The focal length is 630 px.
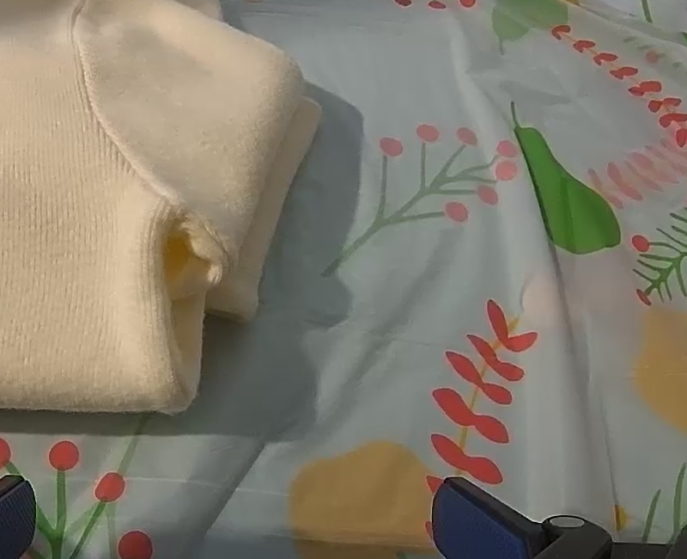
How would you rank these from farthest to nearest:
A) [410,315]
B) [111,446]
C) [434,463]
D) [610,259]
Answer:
[610,259], [410,315], [434,463], [111,446]

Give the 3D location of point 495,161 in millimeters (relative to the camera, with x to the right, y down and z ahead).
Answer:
(80, -61, 324)

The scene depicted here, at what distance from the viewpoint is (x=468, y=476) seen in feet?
0.767

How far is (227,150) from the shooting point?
237 mm

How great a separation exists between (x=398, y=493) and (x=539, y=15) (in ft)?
1.147

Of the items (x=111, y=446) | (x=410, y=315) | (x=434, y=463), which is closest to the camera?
(x=111, y=446)

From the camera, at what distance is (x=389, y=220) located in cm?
28.7

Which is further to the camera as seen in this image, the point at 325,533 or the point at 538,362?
the point at 538,362

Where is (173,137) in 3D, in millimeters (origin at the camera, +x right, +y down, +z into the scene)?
(-63, -55, 233)

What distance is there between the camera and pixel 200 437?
21.4 cm

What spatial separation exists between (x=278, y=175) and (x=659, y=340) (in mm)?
195

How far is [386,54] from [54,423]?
0.264 m

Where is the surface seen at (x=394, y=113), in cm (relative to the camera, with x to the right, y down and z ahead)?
(2.8, -8.6, 32.6)

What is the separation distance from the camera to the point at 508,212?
308 mm

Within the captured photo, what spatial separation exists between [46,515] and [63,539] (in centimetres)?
1.1

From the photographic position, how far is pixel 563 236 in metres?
0.310

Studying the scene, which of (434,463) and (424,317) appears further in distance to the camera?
(424,317)

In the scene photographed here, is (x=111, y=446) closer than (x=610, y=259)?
Yes

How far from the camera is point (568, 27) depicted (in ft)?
1.366

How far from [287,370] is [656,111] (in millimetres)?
315

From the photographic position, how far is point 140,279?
19.1 cm

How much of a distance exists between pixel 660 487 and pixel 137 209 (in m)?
0.240

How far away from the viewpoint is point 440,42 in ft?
1.210
